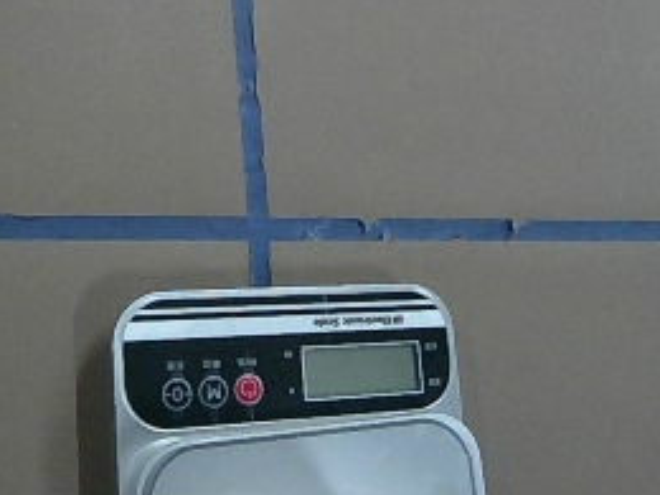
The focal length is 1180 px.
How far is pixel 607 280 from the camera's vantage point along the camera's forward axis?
570mm

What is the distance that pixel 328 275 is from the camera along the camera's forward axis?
0.505 metres

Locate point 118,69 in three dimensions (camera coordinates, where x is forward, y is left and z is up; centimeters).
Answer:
(47.3, 8.6, 7.2)

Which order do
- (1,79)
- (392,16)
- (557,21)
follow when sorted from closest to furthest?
(1,79)
(392,16)
(557,21)

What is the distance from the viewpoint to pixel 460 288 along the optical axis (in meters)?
0.533

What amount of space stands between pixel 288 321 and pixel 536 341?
133 mm

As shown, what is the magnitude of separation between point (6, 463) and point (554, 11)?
333mm

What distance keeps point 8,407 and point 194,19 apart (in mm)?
175

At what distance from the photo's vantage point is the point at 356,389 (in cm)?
48.2

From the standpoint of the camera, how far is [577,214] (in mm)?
568

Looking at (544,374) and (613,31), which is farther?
(613,31)

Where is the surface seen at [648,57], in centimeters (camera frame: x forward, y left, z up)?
(60.2, -16.2, 9.7)

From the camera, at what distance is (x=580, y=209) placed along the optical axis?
569mm

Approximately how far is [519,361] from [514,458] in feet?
0.138

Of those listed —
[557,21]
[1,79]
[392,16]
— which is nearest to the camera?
[1,79]

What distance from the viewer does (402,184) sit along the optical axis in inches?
20.73

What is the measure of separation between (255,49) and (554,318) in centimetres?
18.6

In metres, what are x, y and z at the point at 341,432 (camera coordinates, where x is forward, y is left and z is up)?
(0.462, -0.004, -0.071)

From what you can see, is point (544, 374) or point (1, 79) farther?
point (544, 374)

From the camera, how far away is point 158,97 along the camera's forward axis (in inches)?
18.90

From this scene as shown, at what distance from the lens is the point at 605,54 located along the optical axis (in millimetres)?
589

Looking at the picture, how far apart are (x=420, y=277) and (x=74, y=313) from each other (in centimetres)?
15.5
